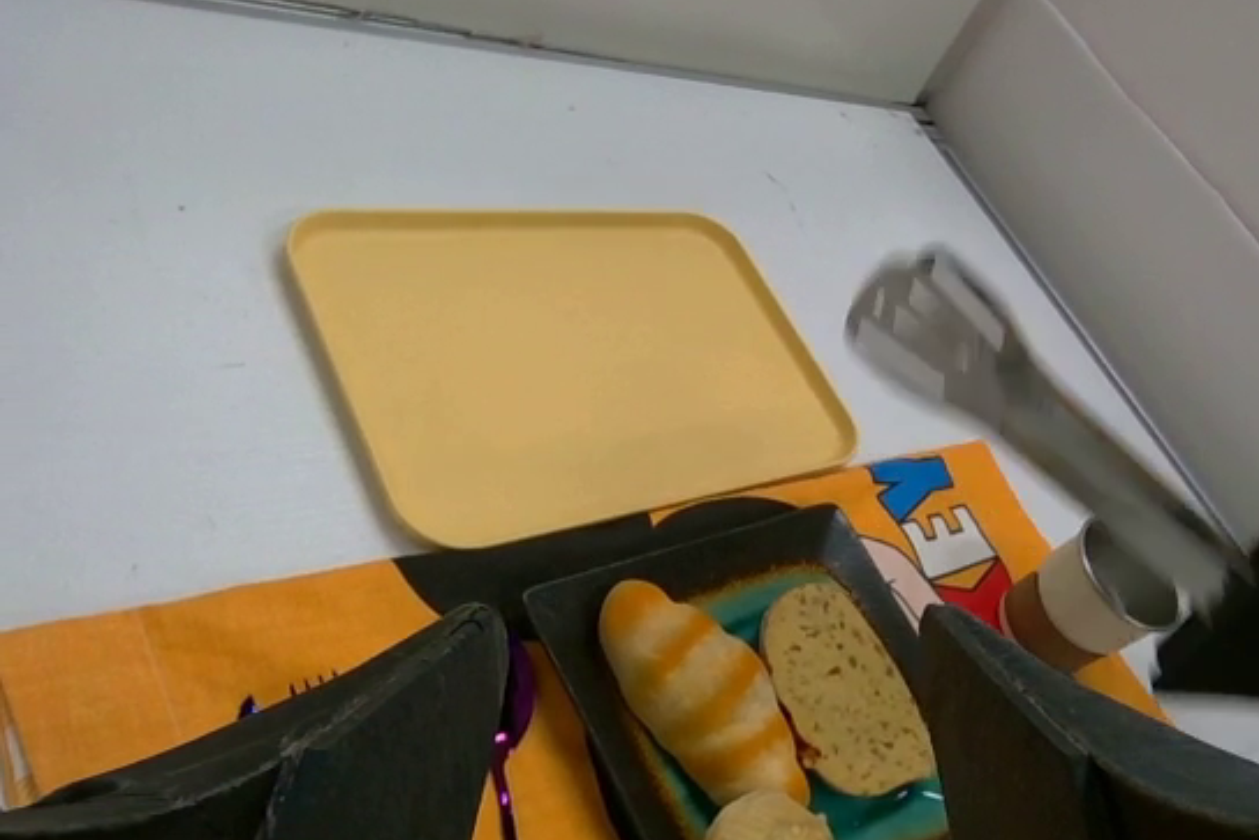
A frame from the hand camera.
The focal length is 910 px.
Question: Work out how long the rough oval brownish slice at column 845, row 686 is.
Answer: 113 mm

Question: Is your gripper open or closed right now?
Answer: My gripper is open, with its two dark fingers spread wide apart.

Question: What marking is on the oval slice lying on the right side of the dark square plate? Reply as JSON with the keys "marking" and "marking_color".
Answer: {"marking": "specks", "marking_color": "dark brown"}

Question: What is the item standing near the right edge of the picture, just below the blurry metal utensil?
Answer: A white and brown cup

